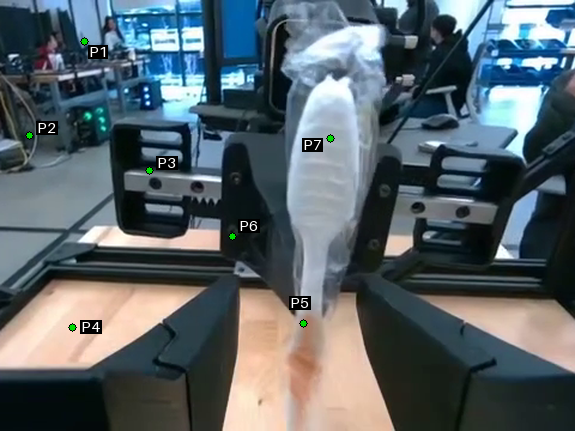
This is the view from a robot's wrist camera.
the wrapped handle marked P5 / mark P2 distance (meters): 4.867
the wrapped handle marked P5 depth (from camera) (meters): 0.104
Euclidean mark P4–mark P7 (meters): 0.484
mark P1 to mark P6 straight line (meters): 5.282
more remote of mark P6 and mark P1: mark P1
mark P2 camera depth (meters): 3.988
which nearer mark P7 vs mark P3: mark P7
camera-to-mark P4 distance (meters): 0.462
